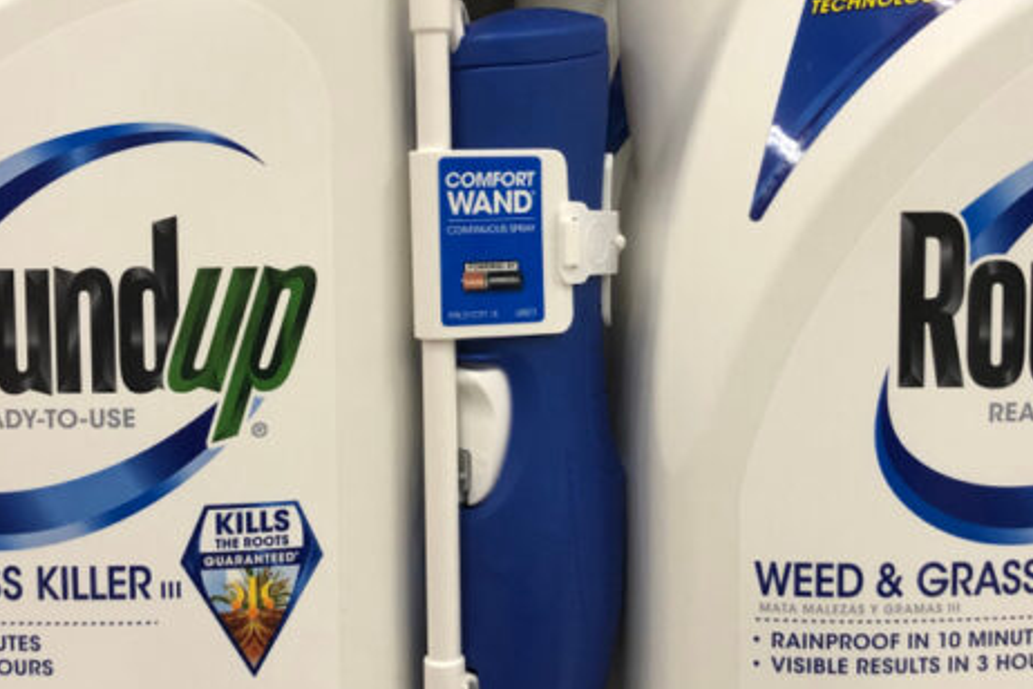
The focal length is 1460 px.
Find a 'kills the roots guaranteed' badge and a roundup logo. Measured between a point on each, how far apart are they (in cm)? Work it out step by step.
'kills the roots guaranteed' badge: at (251, 571), depth ~ 40.2 cm
Roundup logo: at (50, 334), depth ~ 39.6 cm
Difference across the image ~ 8.5 cm
Depth difference = 40.2 - 39.6 = 0.6 cm
Distance = sqrt(difference across the image**2 + depth difference**2) = sqrt(8.5**2 + 0.6**2) = 8.5 cm
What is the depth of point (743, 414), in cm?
39.7
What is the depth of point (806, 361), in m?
0.40
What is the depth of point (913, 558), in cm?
40.0
